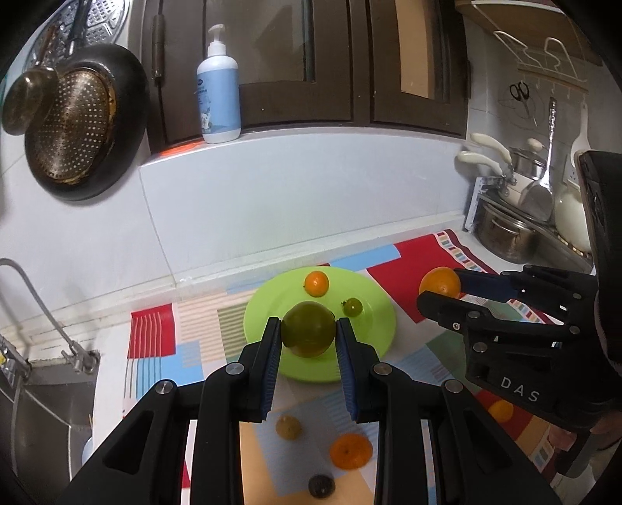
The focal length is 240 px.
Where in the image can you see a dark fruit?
[322, 486]

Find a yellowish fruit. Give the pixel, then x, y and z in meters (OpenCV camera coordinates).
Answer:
[288, 427], at (-0.020, 0.167, 0.200)

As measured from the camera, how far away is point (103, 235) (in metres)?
0.267

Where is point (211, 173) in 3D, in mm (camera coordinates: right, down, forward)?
(-135, -126, 297)

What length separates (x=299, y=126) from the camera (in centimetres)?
35.8

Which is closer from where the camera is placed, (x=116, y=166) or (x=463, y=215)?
(x=116, y=166)

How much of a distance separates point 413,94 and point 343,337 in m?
0.557

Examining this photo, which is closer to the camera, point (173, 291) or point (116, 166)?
point (116, 166)

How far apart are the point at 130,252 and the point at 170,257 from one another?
0.072 metres

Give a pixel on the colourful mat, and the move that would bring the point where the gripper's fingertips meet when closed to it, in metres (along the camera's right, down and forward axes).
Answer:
(156, 334), offset (-0.243, 0.079, 0.184)

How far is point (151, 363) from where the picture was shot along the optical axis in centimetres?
27.1

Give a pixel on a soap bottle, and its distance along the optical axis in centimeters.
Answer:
(218,89), 23.9 centimeters

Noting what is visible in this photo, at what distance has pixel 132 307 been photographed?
33.2 cm

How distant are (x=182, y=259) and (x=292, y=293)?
0.191 m

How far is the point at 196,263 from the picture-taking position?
36.2cm

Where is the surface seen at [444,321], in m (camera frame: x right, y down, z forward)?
(0.080, 0.034, 0.121)

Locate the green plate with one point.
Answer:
(373,338)

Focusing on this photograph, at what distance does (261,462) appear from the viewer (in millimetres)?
181

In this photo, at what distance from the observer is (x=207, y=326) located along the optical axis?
13.32 inches

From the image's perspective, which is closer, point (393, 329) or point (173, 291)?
point (393, 329)

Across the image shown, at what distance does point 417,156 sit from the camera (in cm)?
40.9

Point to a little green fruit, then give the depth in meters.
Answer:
[352, 307], 0.336 meters

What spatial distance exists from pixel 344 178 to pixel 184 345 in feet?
1.210
